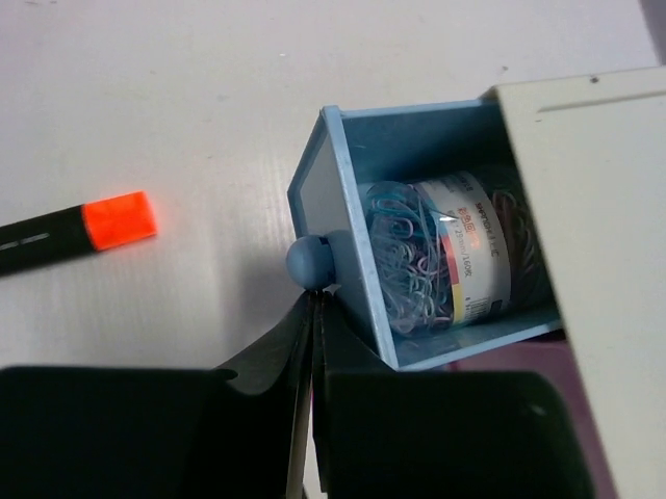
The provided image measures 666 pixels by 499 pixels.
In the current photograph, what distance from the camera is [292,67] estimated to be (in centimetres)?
27.9

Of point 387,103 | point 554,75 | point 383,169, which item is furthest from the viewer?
point 554,75

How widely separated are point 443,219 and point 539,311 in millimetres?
47

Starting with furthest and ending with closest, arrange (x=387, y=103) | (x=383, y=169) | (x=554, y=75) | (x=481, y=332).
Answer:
(x=554, y=75), (x=387, y=103), (x=383, y=169), (x=481, y=332)

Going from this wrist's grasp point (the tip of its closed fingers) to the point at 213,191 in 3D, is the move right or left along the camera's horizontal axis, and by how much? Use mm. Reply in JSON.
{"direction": "left", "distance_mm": 68}

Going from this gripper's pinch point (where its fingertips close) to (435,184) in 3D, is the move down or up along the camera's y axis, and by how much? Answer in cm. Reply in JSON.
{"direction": "up", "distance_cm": 4.1}

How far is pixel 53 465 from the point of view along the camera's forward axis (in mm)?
29

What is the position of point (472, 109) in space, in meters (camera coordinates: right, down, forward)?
(0.043, -0.045, 0.125)

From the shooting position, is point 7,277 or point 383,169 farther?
point 7,277

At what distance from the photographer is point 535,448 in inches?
1.19

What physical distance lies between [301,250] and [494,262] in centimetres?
6.4

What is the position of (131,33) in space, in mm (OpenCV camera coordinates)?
(-128, -141, 256)

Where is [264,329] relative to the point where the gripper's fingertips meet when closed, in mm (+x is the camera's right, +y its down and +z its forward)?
(-35, 28, 98)

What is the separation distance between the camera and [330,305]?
0.13 meters

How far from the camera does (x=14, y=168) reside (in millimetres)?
228

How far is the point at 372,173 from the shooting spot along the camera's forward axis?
150 mm

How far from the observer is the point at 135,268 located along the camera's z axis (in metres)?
0.23

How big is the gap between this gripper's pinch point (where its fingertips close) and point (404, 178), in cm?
6.0

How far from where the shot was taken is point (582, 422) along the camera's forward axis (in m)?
0.12

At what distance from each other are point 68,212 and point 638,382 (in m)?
0.26

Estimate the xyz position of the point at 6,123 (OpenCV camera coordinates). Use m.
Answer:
(-0.187, -0.076, 0.230)

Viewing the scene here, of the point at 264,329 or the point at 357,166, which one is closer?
the point at 357,166

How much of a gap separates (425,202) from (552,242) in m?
0.04

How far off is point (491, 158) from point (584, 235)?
0.194 ft

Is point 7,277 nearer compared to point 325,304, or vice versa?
point 325,304

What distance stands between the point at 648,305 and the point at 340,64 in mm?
243

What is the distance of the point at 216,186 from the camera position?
25.4 centimetres
